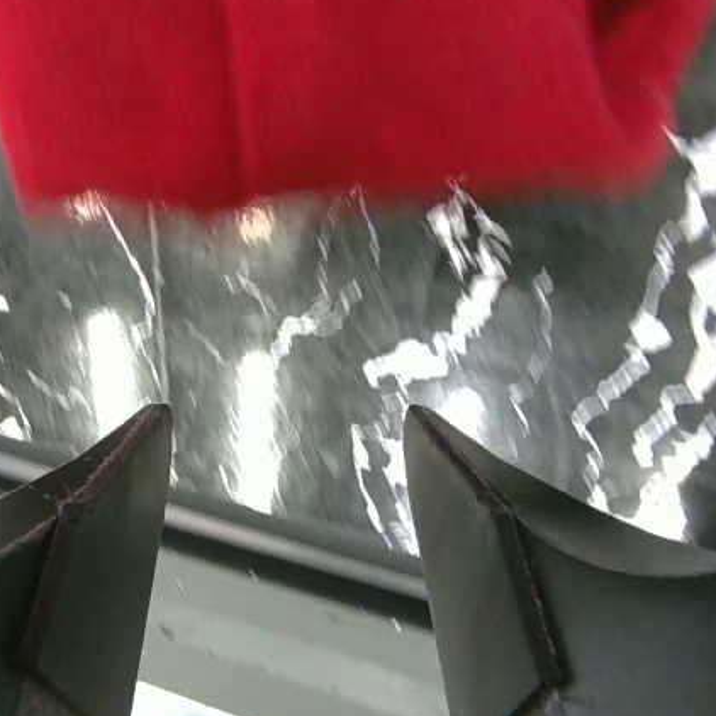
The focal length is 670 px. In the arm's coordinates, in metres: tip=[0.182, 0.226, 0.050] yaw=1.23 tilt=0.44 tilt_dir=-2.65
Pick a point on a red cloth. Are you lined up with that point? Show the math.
Red cloth: at (375, 92)
Spot straight below the gripper: (336, 330)
Error right in the picture: about 0.016 m
Error up in the picture: about 0.071 m
Picture right, in the arm's axes = (cos(yaw), sin(yaw)) = (cos(1.23), sin(1.23)) = (0.334, 0.942)
Picture up, in the arm's axes = (-sin(yaw), cos(yaw)) = (-0.942, 0.334)
Move = error right * picture right + error up * picture up = 0.016 * (0.334, 0.942) + 0.071 * (-0.942, 0.334) = (-0.062, 0.039) m
New position = tip + move = (0.182, 0.226) + (-0.062, 0.039) = (0.120, 0.265) m
Distance to move = sqrt((-0.062)^2 + 0.039^2) = 0.073 m
Lined up (within 0.02 m)? 0.073 >= 0.02, so no
